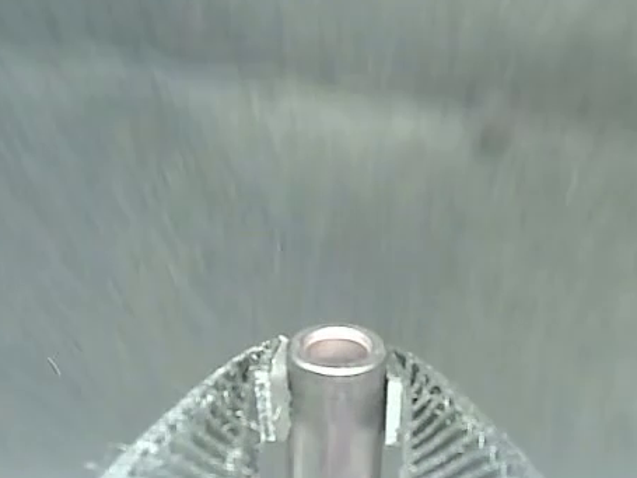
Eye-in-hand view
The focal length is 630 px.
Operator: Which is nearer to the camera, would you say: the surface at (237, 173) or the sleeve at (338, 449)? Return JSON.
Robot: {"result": "sleeve at (338, 449)"}
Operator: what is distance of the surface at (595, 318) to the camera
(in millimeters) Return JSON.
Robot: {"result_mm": 207}
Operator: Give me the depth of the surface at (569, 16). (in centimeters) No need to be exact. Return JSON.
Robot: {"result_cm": 19}
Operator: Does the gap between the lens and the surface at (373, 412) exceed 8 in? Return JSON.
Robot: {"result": false}
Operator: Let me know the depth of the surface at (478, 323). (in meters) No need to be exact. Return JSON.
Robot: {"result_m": 0.22}
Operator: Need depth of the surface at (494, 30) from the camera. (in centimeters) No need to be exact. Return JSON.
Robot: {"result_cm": 20}
